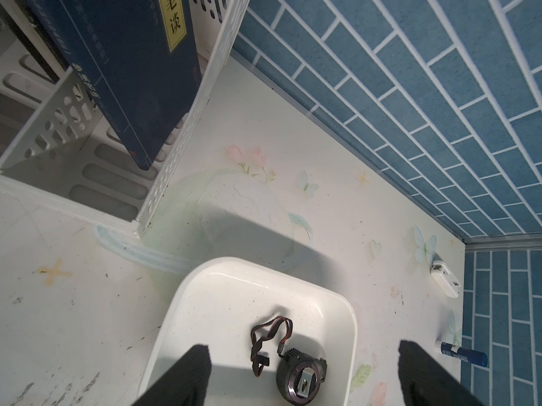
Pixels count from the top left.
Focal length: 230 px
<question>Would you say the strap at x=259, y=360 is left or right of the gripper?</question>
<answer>left</answer>
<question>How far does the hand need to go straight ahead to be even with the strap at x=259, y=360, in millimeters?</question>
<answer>126</answer>
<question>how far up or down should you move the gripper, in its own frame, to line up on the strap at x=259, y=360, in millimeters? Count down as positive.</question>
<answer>204</answer>
